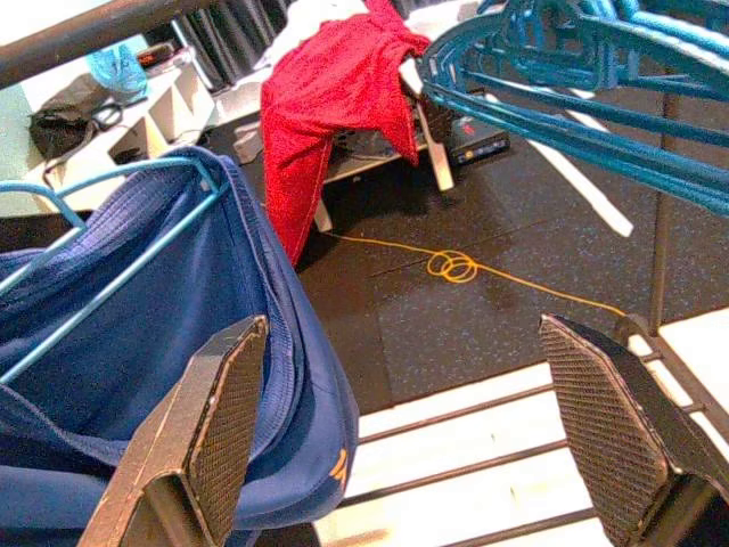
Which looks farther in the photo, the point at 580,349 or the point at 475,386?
the point at 475,386

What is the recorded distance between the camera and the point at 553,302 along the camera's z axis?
3.557ft

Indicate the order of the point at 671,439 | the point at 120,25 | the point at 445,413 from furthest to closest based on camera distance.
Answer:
the point at 445,413 > the point at 120,25 > the point at 671,439

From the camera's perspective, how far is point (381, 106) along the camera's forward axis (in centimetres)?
123.4

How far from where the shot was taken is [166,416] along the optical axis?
0.08 m

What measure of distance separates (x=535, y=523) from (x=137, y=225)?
78.8 cm

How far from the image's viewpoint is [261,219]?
0.39 meters

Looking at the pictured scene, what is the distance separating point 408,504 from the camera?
869 mm

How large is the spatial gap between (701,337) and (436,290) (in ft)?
1.90

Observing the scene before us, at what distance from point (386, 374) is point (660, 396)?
3.391 ft

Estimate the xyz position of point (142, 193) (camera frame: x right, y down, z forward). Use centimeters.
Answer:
(-16.0, -5.6, 33.9)

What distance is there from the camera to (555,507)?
797 millimetres

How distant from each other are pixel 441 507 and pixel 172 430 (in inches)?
35.22

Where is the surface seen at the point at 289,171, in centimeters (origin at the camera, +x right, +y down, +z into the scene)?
(-19.8, -27.2, 127.7)

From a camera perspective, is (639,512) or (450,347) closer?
(639,512)

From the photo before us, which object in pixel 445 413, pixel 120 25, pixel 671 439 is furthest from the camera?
pixel 445 413

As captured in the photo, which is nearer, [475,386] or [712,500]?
[712,500]

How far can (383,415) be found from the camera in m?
1.02

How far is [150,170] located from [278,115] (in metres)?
1.02

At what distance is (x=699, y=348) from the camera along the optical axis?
2.954 feet

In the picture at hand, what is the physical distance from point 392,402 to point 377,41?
0.97 metres

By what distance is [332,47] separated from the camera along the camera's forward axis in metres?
1.42

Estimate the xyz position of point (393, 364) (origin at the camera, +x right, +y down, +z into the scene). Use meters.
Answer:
(0.075, 0.221, 1.099)
